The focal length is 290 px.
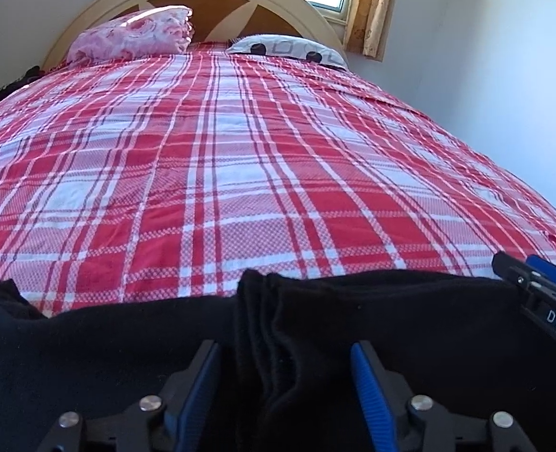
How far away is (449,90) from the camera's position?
161.6 centimetres

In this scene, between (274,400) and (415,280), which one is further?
(415,280)

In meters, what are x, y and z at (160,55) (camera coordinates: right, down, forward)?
(-0.462, -0.699, 0.958)

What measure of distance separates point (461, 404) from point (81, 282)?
0.223m

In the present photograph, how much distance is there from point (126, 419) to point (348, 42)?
2.036m

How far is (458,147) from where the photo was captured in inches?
24.49

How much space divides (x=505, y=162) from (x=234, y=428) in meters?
1.818

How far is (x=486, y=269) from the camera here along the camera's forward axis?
0.179 meters

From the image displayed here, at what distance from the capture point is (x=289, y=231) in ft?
0.604

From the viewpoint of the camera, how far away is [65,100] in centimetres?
44.7

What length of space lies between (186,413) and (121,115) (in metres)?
0.430

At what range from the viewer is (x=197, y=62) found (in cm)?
84.7

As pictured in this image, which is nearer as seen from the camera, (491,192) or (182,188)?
(182,188)

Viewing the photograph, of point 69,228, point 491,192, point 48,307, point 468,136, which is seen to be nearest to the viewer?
point 48,307

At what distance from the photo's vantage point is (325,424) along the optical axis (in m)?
0.088

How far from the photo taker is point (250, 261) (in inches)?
6.45

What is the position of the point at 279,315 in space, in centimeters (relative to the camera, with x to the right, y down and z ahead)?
(0.0, 3.4, 10.6)
